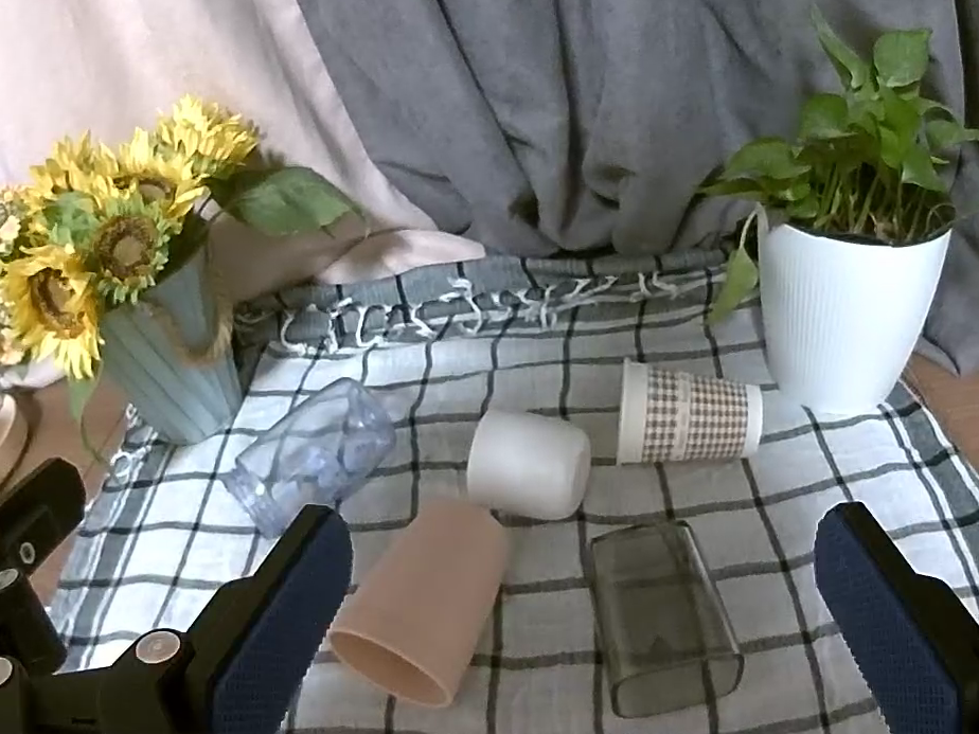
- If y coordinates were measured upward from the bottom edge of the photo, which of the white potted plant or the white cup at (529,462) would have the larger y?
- The white potted plant.
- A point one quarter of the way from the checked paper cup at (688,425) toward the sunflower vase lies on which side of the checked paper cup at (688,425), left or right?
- Left.
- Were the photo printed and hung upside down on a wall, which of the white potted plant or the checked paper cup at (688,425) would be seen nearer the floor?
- The white potted plant.
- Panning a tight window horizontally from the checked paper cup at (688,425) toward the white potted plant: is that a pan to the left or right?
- Right.
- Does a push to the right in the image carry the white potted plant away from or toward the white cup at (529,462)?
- Away from.
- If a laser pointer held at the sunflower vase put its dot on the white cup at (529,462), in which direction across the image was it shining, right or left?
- Right.
